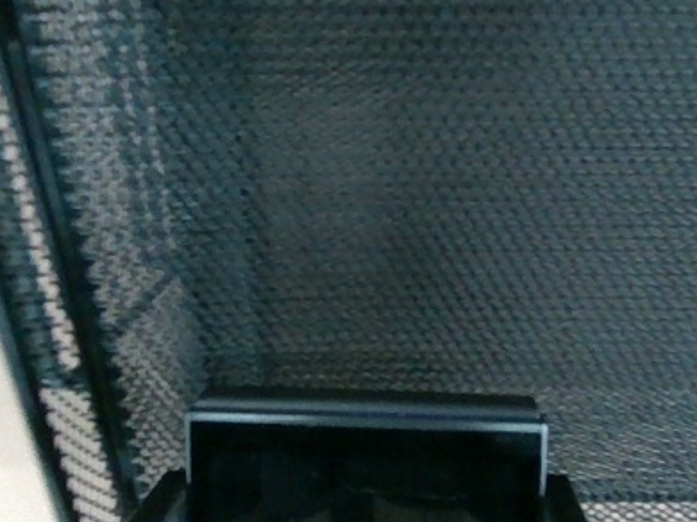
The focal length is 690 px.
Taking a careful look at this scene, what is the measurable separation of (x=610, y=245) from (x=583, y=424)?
3.62 inches

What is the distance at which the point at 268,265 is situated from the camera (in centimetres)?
29.5

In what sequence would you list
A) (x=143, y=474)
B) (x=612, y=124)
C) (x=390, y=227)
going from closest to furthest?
(x=143, y=474) → (x=612, y=124) → (x=390, y=227)

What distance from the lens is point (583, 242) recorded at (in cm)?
27.8

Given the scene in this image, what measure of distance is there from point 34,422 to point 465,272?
0.593ft

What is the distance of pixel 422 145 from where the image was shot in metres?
0.266

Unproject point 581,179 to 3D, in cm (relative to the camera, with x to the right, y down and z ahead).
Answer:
(9.2, -3.2, 26.6)

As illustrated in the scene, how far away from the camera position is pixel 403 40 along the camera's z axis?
250 millimetres

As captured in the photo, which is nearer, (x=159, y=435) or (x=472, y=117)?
(x=159, y=435)

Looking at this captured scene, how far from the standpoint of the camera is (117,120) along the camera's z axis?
0.538 feet

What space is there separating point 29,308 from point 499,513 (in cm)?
10.6

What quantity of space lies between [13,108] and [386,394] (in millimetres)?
91

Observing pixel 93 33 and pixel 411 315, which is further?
pixel 411 315

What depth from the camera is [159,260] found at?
0.643ft

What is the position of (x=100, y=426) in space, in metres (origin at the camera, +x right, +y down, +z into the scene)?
(-0.058, 0.039, 0.171)

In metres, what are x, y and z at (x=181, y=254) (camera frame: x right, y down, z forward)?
(-0.053, -0.002, 0.230)

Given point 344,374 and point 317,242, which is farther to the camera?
point 344,374

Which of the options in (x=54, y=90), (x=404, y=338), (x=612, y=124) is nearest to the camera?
(x=54, y=90)

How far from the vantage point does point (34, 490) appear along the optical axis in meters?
0.367

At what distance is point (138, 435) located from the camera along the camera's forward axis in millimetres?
187

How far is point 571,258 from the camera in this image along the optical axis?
0.923 feet

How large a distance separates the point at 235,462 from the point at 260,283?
15.5 cm
